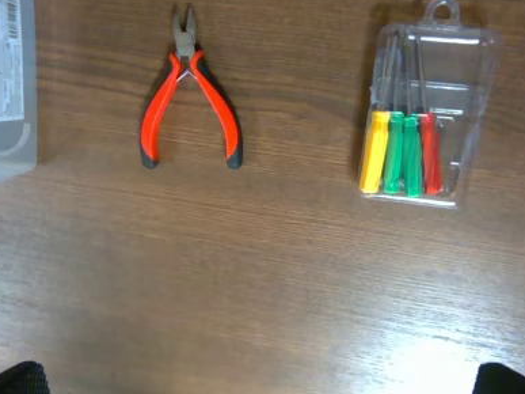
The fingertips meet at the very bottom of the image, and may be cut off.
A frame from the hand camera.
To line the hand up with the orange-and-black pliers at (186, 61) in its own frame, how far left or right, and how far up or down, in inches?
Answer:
2.1 left and 1.8 up
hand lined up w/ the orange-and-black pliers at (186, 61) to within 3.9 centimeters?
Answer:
No.
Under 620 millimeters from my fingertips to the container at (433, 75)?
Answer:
Yes.
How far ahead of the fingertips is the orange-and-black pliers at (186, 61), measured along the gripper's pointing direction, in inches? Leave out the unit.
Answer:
9.9
